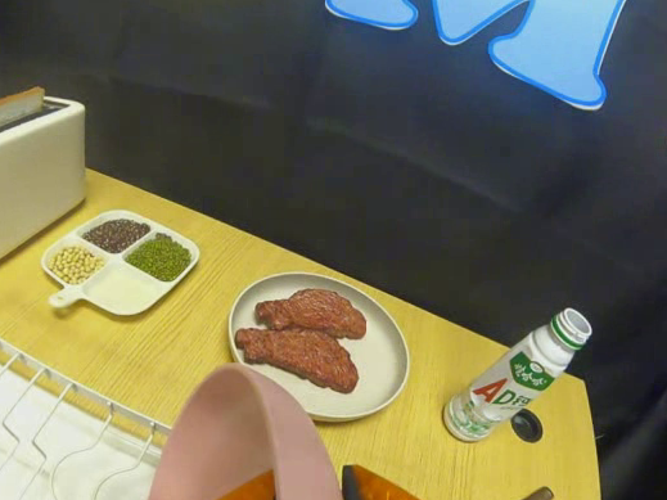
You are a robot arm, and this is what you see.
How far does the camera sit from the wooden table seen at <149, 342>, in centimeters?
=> Roughly 40.2 centimeters
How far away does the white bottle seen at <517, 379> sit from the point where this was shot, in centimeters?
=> Roughly 33.7 centimeters
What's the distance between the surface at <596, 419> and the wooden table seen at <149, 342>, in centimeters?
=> Roughly 82.6 centimeters
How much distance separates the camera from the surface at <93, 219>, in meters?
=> Roughly 0.526 meters
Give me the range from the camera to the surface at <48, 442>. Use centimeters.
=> Roughly 26.4 centimeters
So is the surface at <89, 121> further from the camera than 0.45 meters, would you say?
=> Yes
